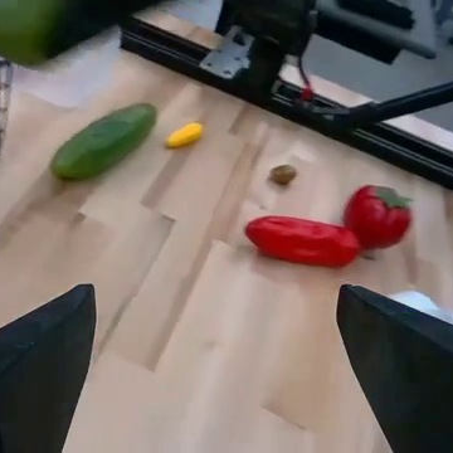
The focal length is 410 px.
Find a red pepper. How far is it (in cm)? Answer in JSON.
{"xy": [302, 240], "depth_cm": 40.7}
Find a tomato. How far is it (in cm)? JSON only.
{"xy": [378, 212], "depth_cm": 42.0}
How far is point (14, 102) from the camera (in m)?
0.482
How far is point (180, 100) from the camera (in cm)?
57.1
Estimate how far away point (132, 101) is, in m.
0.542
